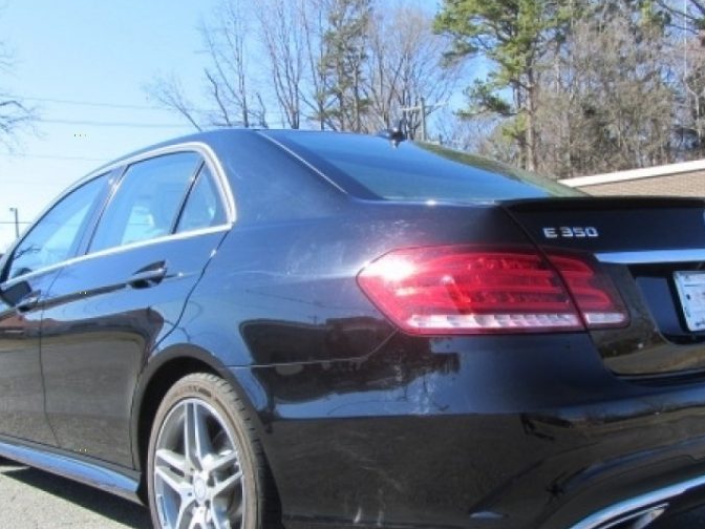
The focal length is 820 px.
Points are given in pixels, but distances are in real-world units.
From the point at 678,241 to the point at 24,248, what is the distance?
3.42 m

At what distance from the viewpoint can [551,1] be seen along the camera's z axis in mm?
36257

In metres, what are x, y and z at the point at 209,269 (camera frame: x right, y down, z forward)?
(-0.48, 0.02, 2.76)

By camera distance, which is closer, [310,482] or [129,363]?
[310,482]

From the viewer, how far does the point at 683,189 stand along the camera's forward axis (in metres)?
22.3

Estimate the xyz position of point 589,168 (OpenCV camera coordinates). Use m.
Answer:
(10.32, -4.18, 35.57)

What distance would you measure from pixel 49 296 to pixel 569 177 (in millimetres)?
28921

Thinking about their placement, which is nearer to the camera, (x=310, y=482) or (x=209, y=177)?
(x=310, y=482)

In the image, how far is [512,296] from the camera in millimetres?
2137

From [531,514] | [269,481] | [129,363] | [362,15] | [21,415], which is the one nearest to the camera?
[531,514]

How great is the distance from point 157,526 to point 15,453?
4.50 feet

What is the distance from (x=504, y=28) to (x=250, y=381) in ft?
124

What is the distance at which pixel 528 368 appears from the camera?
2.06 meters

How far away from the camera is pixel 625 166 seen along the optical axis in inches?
1388

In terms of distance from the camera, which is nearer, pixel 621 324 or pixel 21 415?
pixel 621 324

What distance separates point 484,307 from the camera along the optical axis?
2.12 metres

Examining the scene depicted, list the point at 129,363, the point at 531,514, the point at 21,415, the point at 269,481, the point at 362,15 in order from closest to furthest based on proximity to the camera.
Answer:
the point at 531,514 < the point at 269,481 < the point at 129,363 < the point at 21,415 < the point at 362,15

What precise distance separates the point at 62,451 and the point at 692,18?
119 feet

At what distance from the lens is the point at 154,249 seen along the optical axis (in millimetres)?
3115

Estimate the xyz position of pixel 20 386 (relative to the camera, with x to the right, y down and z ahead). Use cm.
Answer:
(-157, 58, 386)

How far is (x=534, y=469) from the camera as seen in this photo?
2017mm

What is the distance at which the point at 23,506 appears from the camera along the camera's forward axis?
158 inches

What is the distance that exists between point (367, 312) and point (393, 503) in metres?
0.52
